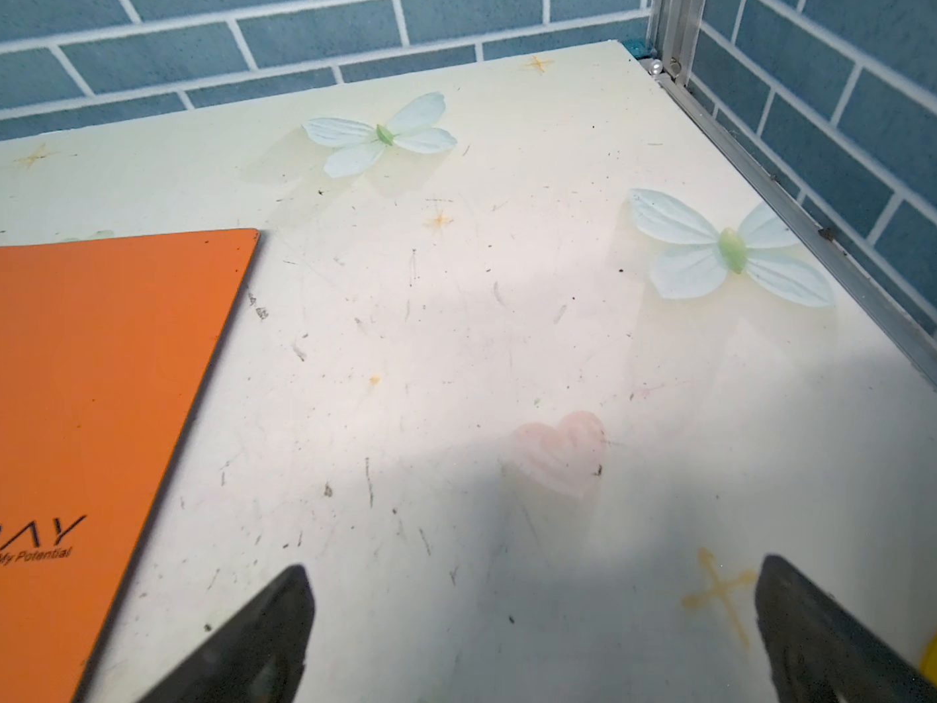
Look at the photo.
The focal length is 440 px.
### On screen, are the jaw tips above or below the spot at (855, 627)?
above

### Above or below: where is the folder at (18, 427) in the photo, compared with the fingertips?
above

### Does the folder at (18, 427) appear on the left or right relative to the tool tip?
left

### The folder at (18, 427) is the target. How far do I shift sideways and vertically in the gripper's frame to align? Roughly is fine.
left: 0.21 metres / down: 0.03 metres

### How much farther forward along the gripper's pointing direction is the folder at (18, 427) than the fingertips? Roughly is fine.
approx. 0.09 metres

